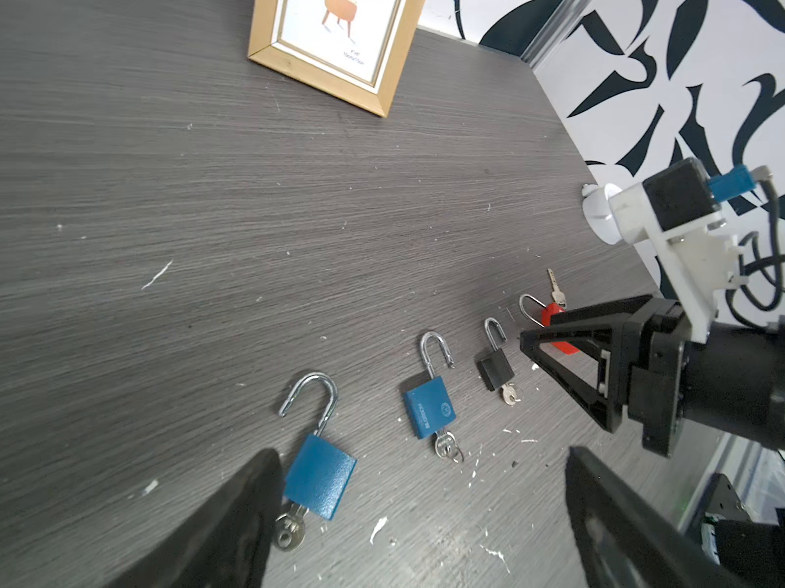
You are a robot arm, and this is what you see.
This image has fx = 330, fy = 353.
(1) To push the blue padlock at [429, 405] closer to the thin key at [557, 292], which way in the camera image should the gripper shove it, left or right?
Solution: right
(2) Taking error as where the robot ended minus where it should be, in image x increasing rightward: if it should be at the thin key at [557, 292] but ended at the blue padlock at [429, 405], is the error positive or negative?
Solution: negative
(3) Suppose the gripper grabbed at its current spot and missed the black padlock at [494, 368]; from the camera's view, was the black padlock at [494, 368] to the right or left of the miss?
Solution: right
